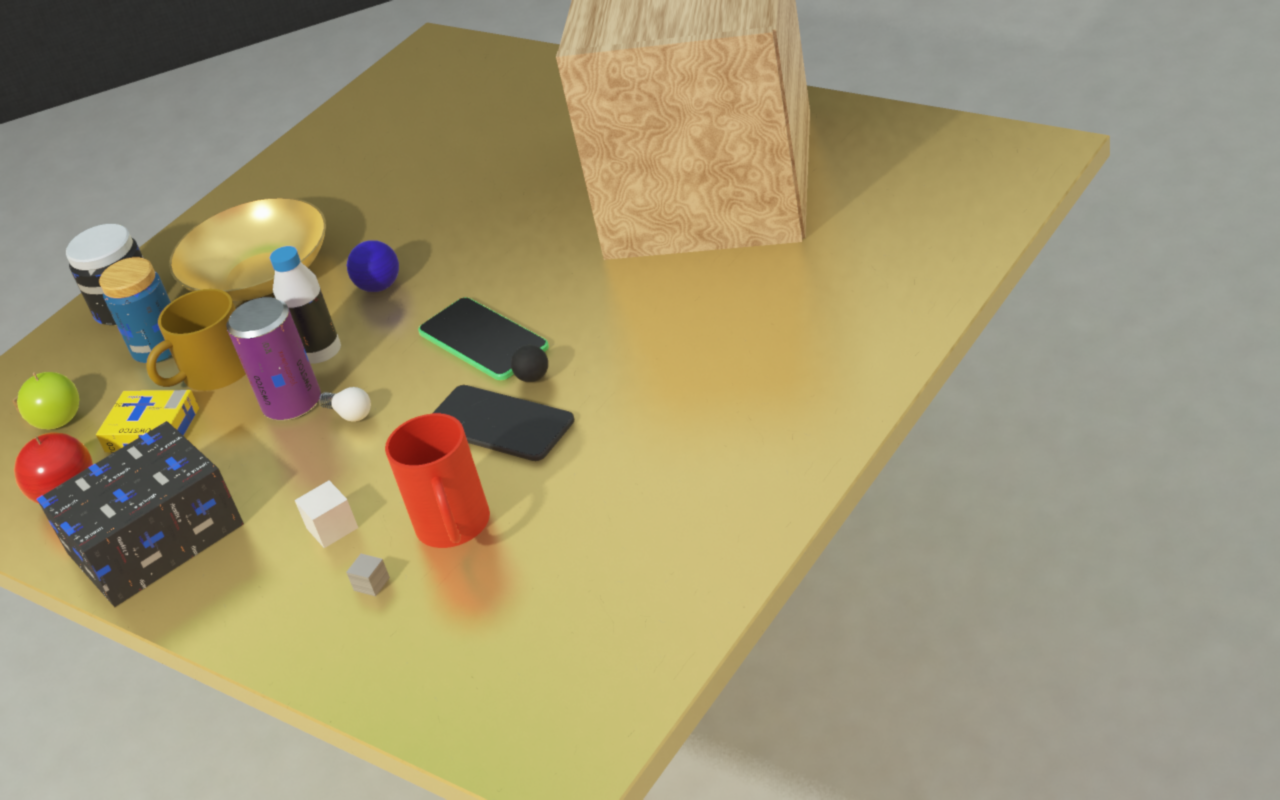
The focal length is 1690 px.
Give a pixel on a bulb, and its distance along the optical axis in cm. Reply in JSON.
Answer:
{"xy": [347, 403], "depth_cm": 175.6}

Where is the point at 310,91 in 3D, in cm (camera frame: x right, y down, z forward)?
(-76.5, -71.6, 391.2)

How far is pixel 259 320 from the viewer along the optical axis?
1.738 metres

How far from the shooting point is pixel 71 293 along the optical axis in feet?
11.237

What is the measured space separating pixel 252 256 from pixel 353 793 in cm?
76.2

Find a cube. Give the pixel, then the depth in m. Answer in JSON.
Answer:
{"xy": [326, 514], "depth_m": 1.620}

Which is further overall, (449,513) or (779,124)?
(779,124)

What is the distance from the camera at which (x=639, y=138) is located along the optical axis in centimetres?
181.5

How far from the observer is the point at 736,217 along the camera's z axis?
187.0cm

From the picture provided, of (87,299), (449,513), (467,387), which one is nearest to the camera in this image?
(449,513)

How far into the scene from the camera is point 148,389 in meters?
1.892

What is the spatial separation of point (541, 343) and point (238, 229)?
0.491 metres

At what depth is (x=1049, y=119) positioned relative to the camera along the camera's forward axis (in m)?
3.270

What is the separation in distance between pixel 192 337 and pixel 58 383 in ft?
0.524

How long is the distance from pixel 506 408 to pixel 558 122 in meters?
0.577

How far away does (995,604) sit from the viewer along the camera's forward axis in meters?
2.362

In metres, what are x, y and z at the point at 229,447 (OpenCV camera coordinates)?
(-0.435, 0.050, 1.785)

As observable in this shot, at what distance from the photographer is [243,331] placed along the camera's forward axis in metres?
1.728

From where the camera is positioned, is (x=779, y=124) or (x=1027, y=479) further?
(x=1027, y=479)
